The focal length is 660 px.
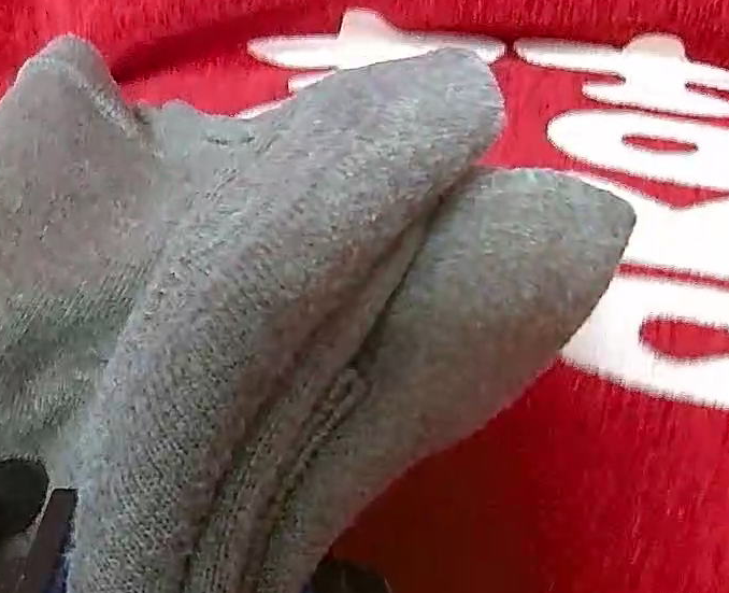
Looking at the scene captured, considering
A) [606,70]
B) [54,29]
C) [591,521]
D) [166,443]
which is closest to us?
[166,443]

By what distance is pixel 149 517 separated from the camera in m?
0.080

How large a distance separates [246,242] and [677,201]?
27.9 cm

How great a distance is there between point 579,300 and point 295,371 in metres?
0.043

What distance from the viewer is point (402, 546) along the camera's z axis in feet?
0.675

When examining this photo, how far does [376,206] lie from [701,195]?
27.8cm

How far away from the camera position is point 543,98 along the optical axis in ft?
1.245

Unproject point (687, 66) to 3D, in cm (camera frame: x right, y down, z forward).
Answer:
(22.6, -15.1, 38.9)

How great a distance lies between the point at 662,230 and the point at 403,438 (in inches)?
9.47

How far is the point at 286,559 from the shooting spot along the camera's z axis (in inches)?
3.54

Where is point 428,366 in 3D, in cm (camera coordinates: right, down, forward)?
(0.9, 1.0, 9.3)

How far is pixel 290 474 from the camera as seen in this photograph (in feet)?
0.293

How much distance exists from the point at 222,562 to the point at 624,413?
183 millimetres

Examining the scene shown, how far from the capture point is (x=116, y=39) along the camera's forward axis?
0.452 m

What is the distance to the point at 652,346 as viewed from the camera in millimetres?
243

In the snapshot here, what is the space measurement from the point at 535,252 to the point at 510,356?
0.015 metres

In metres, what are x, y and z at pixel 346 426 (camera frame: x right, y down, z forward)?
(-0.002, 0.018, 0.093)

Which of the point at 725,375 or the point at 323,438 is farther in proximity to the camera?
the point at 725,375

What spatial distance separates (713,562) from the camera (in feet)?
0.602

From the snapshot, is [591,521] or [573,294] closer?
[573,294]

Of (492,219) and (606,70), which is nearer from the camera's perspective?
(492,219)

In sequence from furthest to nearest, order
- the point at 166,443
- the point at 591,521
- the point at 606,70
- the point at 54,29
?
1. the point at 54,29
2. the point at 606,70
3. the point at 591,521
4. the point at 166,443

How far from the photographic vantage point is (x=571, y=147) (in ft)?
1.114
